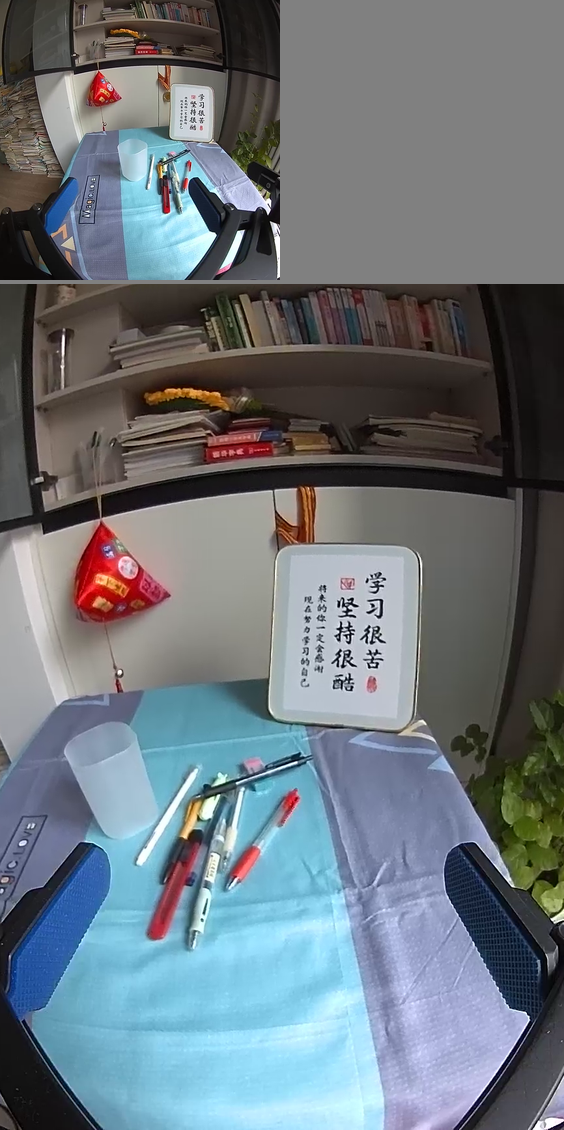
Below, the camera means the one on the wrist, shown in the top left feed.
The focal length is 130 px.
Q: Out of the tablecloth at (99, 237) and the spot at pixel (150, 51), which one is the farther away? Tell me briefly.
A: The spot at pixel (150, 51) is more distant.
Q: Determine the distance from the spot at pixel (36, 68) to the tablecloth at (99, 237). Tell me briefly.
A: I get 0.916 m.
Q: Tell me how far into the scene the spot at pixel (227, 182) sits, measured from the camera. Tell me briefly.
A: 0.311 m from the camera.
